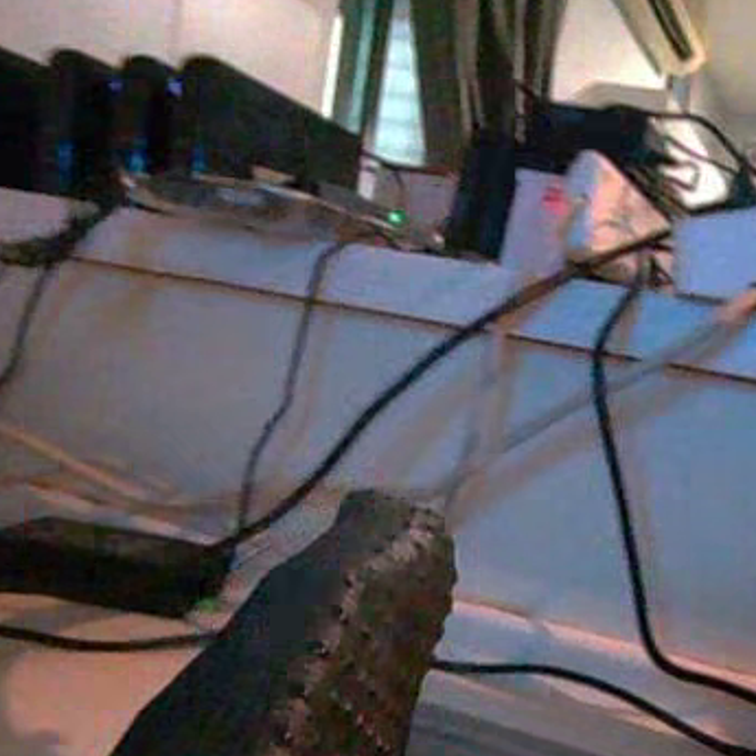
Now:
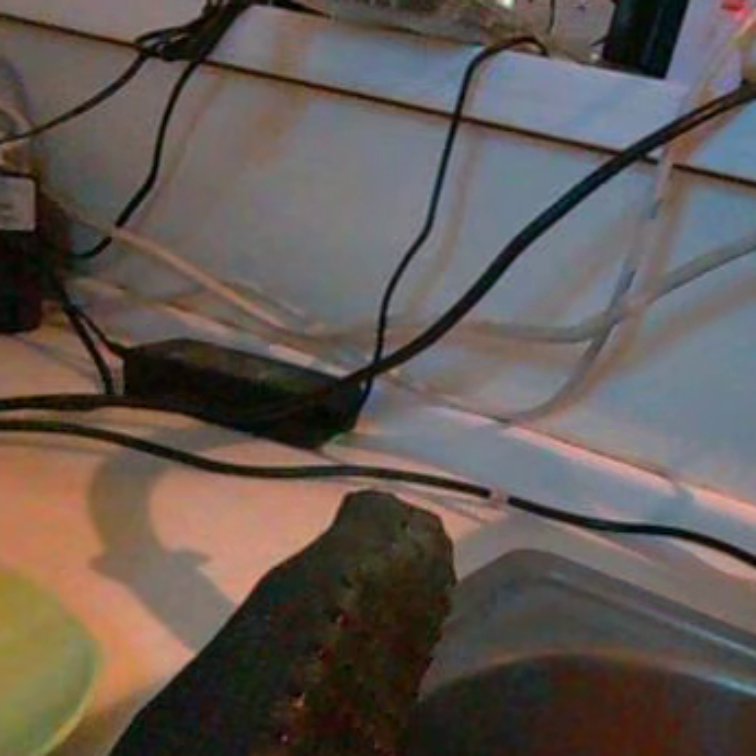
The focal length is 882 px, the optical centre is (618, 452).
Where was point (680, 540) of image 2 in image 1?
[542, 675]
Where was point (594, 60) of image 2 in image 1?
[439, 246]
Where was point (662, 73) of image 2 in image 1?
[497, 257]
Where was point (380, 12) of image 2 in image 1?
[234, 216]
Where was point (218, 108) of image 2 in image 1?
[80, 299]
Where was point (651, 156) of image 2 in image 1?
[487, 328]
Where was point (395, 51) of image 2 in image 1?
[251, 246]
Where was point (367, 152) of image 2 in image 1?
[226, 335]
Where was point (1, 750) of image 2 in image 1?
out of view
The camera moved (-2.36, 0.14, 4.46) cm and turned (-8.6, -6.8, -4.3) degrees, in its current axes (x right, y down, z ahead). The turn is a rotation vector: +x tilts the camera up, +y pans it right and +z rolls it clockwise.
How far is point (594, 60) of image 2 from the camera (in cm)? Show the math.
Match in image 1: (439, 246)
Lens distortion: small
Corrected for the turn = (439, 246) rotated by (8.6, 6.8, 4.3) degrees = (561, 95)
Disparity in y = 95 - 60 = 35 px
Pixels from centre = 95 - 452 = -357 px
Depth = (focal length * move down - pixels from centre * move ahead) / disparity = (882 * 0.14 - (-357) * 4.46) / 35 = (123.48 - (-1592.22)) / 35 = 1715.7 / 35 = 49.0 cm
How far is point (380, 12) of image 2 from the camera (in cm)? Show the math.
Match in image 1: (234, 216)
Lens distortion: small
Corrected for the turn = (234, 216) rotated by (8.6, 6.8, 4.3) degrees = (359, 56)
Disparity in y = 56 - 12 = 44 px
Pixels from centre = 56 - 452 = -396 px
Depth = (focal length * move down - pixels from centre * move ahead) / disparity = (882 * 0.14 - (-396) * 4.46) / 44 = (123.48 - (-1766.16)) / 44 = 1889.64 / 44 = 42.9 cm
